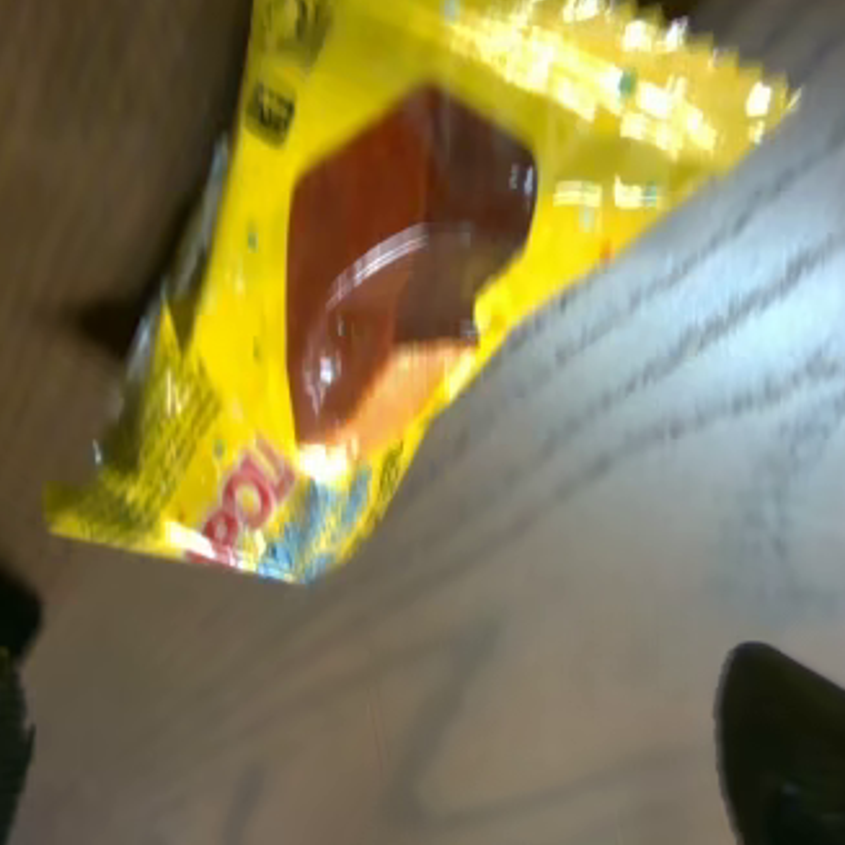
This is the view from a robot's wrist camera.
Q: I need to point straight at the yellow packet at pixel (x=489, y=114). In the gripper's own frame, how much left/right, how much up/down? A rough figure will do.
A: right 1 centimetre, then up 6 centimetres
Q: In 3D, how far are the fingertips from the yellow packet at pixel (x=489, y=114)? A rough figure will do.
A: 7 centimetres
